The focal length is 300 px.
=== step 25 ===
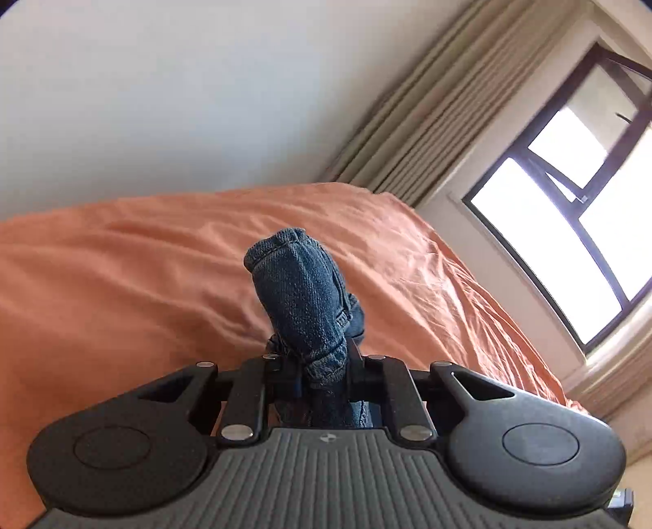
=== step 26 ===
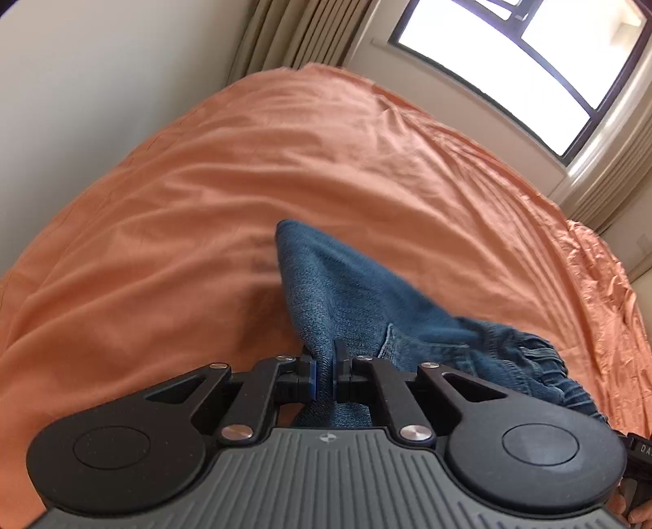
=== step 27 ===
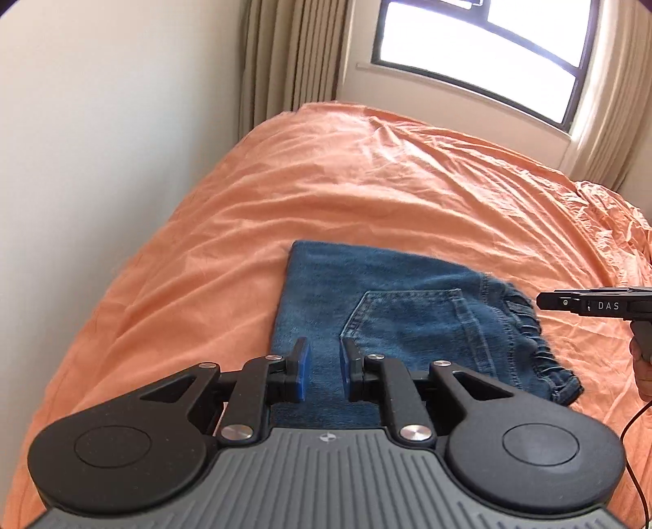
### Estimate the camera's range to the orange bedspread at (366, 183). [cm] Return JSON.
{"estimate_cm": 52.1}

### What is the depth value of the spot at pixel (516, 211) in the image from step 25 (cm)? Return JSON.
{"estimate_cm": 156.3}

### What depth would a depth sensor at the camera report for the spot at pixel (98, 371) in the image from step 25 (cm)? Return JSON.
{"estimate_cm": 14.1}

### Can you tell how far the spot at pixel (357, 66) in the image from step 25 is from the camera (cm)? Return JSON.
{"estimate_cm": 104.4}

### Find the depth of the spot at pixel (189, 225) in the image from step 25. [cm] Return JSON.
{"estimate_cm": 29.4}

